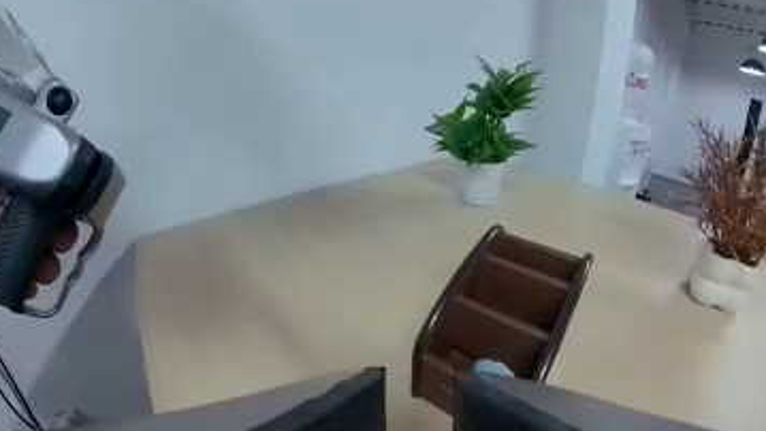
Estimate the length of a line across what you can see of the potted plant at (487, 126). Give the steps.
Physical span ≈ 21.8 cm
Opposite edges: (462, 161), (531, 66)
Apparent span = √((531 - 462)² + (161 - 66)²) = 117 px
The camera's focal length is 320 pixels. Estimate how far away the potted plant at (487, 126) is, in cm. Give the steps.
Depth = focal length × physical span / apparent span = 320 × 21.8 / 117 = 59.6 cm
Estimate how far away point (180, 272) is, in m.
0.401
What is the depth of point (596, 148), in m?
1.207
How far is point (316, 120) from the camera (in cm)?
66.7
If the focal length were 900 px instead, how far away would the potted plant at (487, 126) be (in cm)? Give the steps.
Depth = focal length × physical span / apparent span = 900 × 21.8 / 117 = 167.7 cm
